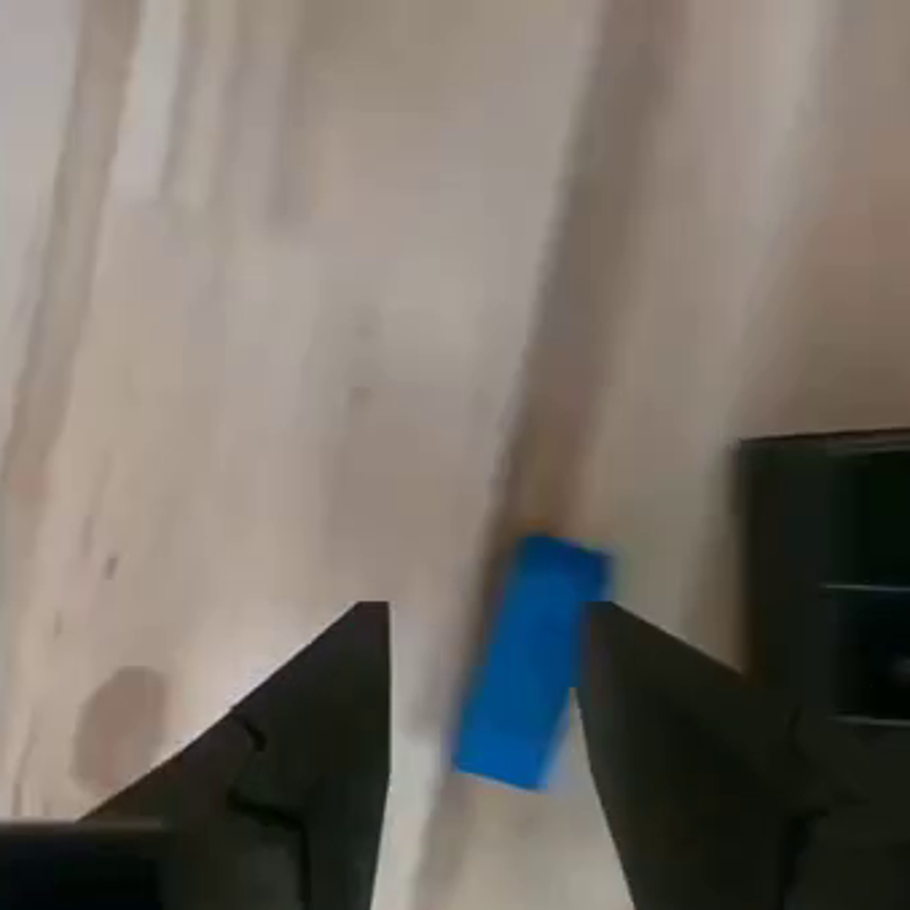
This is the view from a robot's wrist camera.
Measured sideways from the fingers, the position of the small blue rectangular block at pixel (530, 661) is 1.3 centimeters right.
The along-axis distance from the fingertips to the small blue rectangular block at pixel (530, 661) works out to 5.4 centimeters.
